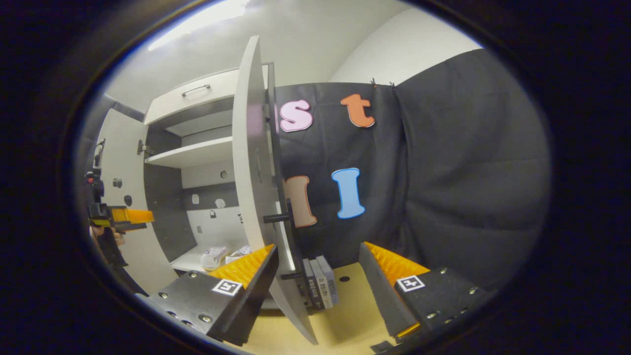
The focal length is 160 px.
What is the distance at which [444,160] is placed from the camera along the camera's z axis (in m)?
0.62

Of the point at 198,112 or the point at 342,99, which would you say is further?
the point at 342,99

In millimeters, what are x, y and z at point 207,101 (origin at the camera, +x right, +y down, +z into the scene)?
(-353, -294, 362)

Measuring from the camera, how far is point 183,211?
1.865ft

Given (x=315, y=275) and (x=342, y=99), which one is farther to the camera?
(x=342, y=99)

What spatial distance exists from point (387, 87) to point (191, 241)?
1686mm

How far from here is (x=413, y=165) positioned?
0.83m

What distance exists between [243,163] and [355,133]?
0.87 meters

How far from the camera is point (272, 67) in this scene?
16.08 inches

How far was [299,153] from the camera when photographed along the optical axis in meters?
0.87

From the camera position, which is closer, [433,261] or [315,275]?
[315,275]

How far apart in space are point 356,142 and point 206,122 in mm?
803

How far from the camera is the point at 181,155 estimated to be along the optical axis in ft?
1.34

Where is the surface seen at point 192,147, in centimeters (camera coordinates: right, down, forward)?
(-37.7, -11.8, 36.7)

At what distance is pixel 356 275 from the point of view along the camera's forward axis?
76.5 cm

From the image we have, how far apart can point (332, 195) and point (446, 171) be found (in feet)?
2.12

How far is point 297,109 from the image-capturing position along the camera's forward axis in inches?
34.82
